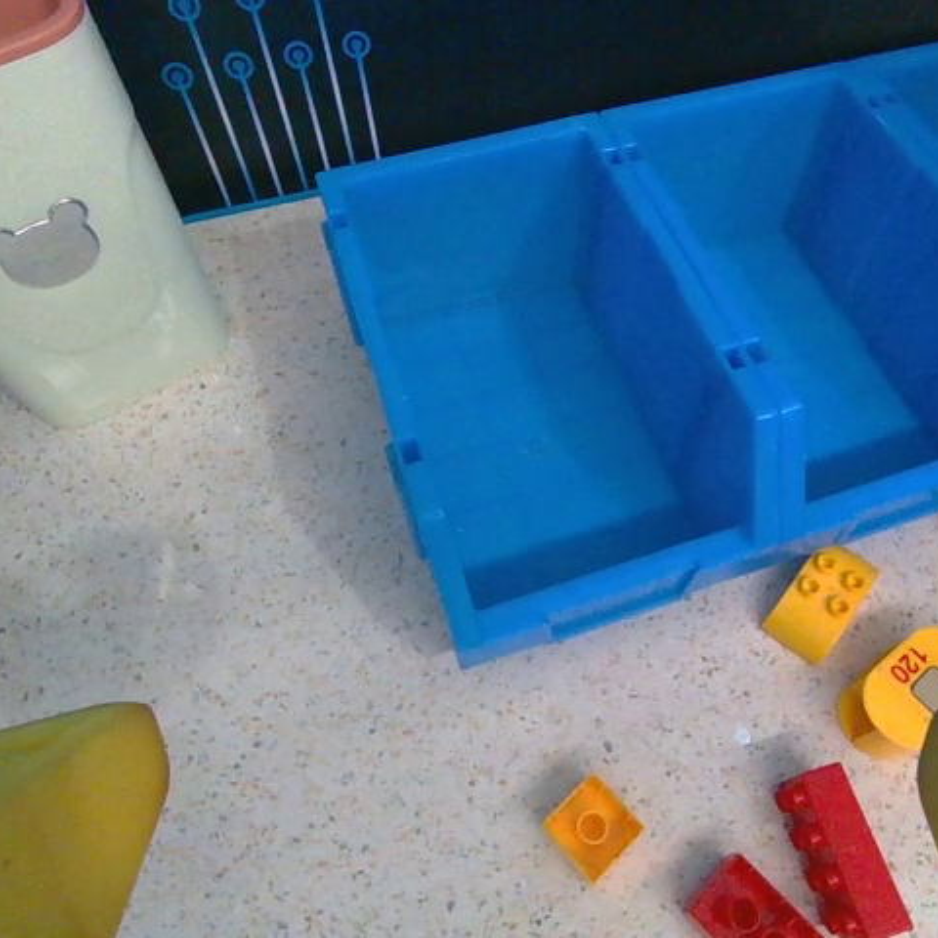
For the orange square lego, the width is 1.2 inches.
The orange square lego sits 12.6 inches from the camera.
